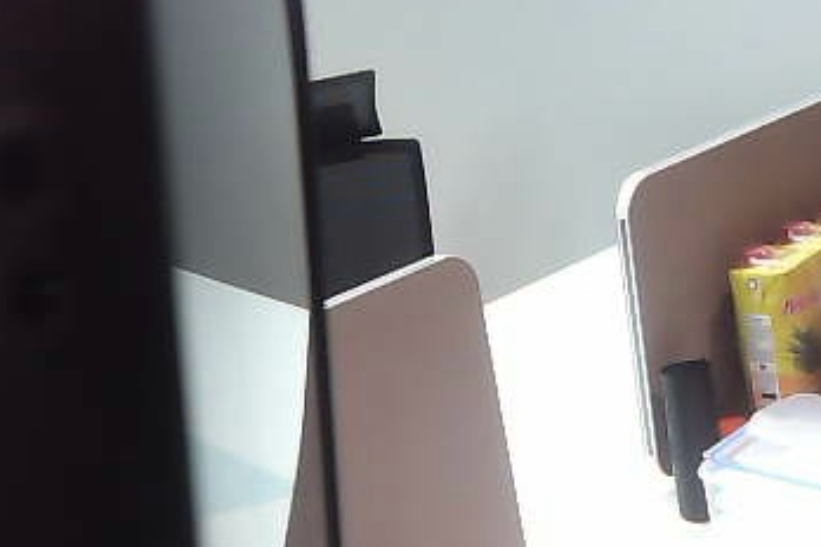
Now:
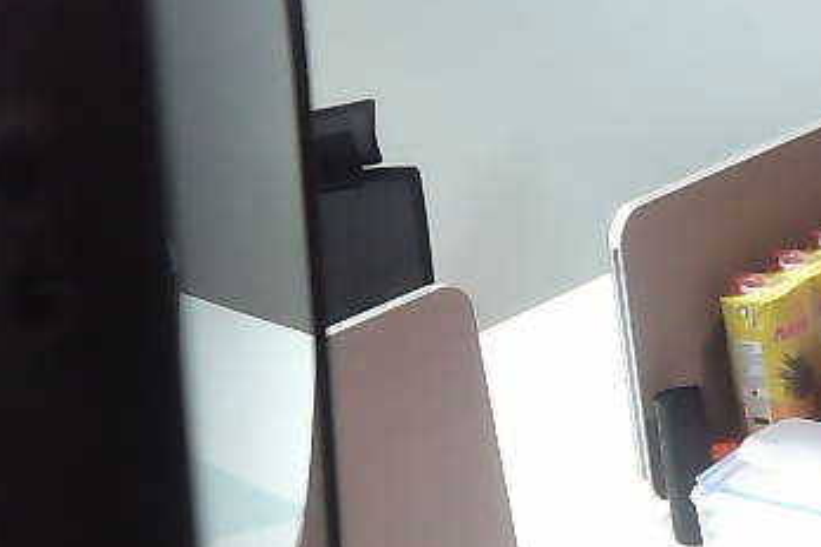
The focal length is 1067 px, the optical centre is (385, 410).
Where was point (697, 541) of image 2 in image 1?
[703, 518]
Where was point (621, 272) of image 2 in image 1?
[628, 243]
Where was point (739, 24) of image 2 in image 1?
out of view
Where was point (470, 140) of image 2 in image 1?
[471, 112]
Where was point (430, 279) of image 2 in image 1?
[430, 251]
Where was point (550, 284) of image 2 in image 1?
[552, 258]
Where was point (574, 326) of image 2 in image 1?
[580, 298]
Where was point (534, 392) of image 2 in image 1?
[536, 367]
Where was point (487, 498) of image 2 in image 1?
[490, 474]
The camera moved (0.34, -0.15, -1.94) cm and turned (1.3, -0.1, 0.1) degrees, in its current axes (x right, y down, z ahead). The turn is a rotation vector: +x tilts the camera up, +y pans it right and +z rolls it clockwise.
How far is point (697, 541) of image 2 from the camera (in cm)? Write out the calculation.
Same point in image 1: (703, 518)
Lens distortion: small
With the camera's turn undone = (703, 518) rotated by (-1.3, 0.1, -0.1) degrees = (706, 542)
Parallax in x = 706 − 697 = 9 px, too small to triangulate
Estimated depth ≈ 110.1 cm
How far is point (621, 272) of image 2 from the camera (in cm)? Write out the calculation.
Same point in image 1: (628, 243)
Lens distortion: small
With the camera's turn undone = (628, 243) rotated by (-1.3, 0.1, -0.1) degrees = (629, 267)
Parallax in x = 629 − 621 = 8 px, too small to triangulate
Estimated depth ≈ 104.2 cm
